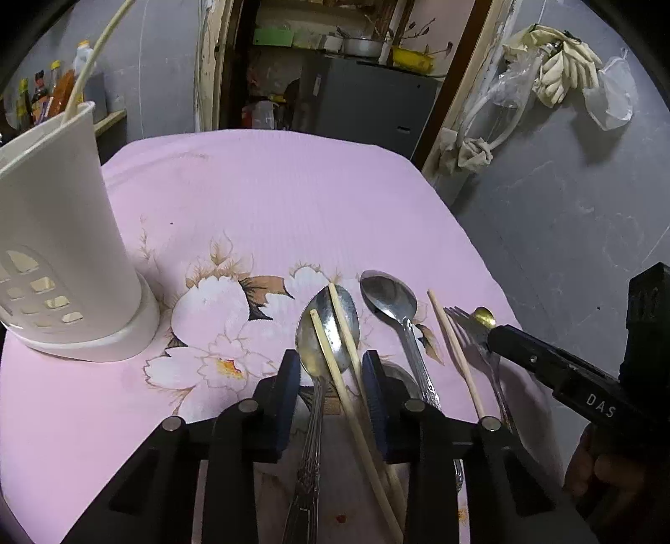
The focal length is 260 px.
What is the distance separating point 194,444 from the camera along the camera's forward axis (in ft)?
0.204

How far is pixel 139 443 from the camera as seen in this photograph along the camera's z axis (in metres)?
0.089

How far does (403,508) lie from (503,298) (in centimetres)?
21.9

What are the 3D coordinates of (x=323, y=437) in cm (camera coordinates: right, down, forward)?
(-0.4, 7.3, 11.5)

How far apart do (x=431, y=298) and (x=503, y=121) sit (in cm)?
71.4

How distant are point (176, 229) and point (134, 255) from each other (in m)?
0.041

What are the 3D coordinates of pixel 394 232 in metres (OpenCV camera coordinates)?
(0.060, -0.057, 0.237)

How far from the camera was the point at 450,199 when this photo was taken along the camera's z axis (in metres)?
0.834

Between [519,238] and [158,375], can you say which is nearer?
[158,375]

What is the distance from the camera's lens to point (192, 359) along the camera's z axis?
127 mm

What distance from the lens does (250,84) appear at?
1.158 m

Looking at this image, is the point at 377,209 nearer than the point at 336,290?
No

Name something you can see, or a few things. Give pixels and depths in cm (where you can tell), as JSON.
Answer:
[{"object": "gold spoon", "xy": [484, 316], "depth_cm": 18.7}, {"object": "steel spoon", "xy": [327, 322], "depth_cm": 15.4}, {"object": "white utensil holder", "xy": [71, 251]}, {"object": "pink flowered cloth", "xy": [272, 201], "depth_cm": 21.9}, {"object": "grey cabinet", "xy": [369, 101], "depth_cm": 81.6}, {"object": "fork", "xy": [469, 331], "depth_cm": 18.5}]

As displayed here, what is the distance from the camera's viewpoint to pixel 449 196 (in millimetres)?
821

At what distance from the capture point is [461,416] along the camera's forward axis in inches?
5.42

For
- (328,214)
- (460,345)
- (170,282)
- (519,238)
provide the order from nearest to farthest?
(170,282) → (460,345) → (328,214) → (519,238)

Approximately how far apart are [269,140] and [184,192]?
0.492ft

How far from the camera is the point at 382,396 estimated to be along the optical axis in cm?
8.8
